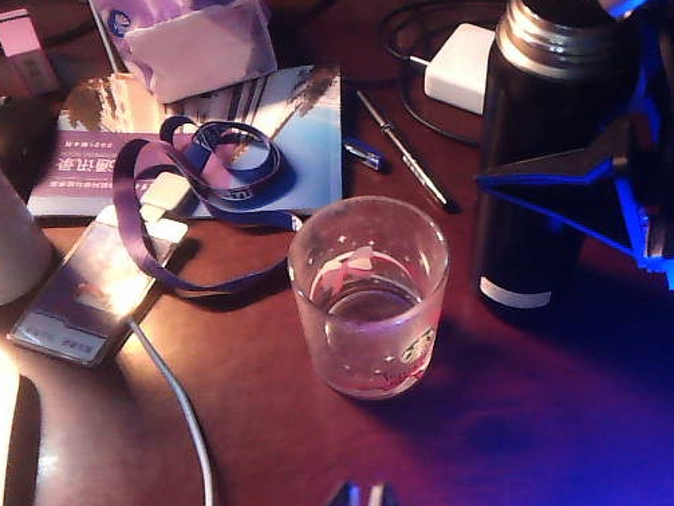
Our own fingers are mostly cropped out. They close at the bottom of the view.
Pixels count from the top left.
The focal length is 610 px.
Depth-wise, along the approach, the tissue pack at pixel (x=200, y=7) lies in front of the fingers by 38.9 centimeters.
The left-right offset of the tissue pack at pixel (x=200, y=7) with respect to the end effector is 15.1 centimeters left.
